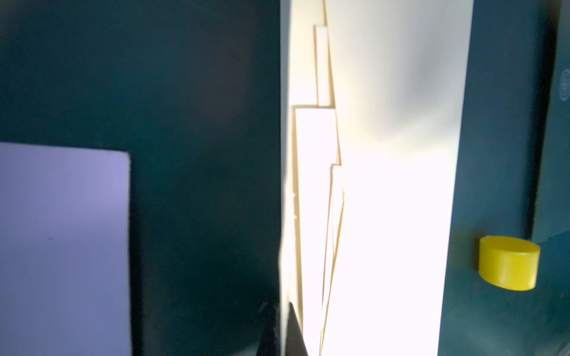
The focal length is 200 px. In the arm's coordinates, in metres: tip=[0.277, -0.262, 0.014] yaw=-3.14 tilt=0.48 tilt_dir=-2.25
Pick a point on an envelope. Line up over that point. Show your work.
Envelope: pixel (385, 215)
Where the gripper would land: (281, 300)
Offset right in the picture ≈ 0.059 m
Offset up in the picture ≈ 0.035 m
Picture right, in the arm's axes = (cos(yaw), sin(yaw)) = (cos(-3.14), sin(-3.14)) = (-1.000, -0.002)
Picture up, in the arm's axes = (-sin(yaw), cos(yaw)) = (0.002, -1.000)
Move = offset right × picture right + offset up × picture up = 0.059 × (-1.000, -0.002) + 0.035 × (0.002, -1.000) = (-0.059, -0.035) m
Goal = tip + move = (0.277, -0.262) + (-0.059, -0.035) = (0.218, -0.297) m
Distance to move = √((-0.059)² + (-0.035)²) = 0.069 m
Already lined up (within 0.02 m)? 0.069 ≥ 0.02, so no
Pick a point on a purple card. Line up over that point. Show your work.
Purple card: pixel (61, 246)
Where the gripper would land: (281, 300)
Offset right in the picture ≈ -0.081 m
Offset up in the picture ≈ 0.035 m
Picture right, in the arm's axes = (cos(yaw), sin(yaw)) = (cos(-3.14), sin(-3.14)) = (-1.000, -0.002)
Picture up, in the arm's axes = (-sin(yaw), cos(yaw)) = (0.002, -1.000)
Move = offset right × picture right + offset up × picture up = -0.081 × (-1.000, -0.002) + 0.035 × (0.002, -1.000) = (0.081, -0.035) m
Goal = tip + move = (0.277, -0.262) + (0.081, -0.035) = (0.358, -0.297) m
Distance to move = √(0.081² + (-0.035)²) = 0.088 m
Already lined up (within 0.02 m)? 0.088 ≥ 0.02, so no
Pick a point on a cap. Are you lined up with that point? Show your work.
Cap: pixel (509, 263)
Where the gripper would land: (281, 300)
Offset right in the picture ≈ 0.142 m
Offset up in the picture ≈ 0.005 m
Picture right, in the arm's axes = (cos(yaw), sin(yaw)) = (cos(-3.14), sin(-3.14)) = (-1.000, -0.002)
Picture up, in the arm's axes = (-sin(yaw), cos(yaw)) = (0.002, -1.000)
Move = offset right × picture right + offset up × picture up = 0.142 × (-1.000, -0.002) + 0.005 × (0.002, -1.000) = (-0.142, -0.005) m
Goal = tip + move = (0.277, -0.262) + (-0.142, -0.005) = (0.135, -0.267) m
Distance to move = √((-0.142)² + (-0.005)²) = 0.142 m
Lined up (within 0.02 m)? 0.142 ≥ 0.02, so no
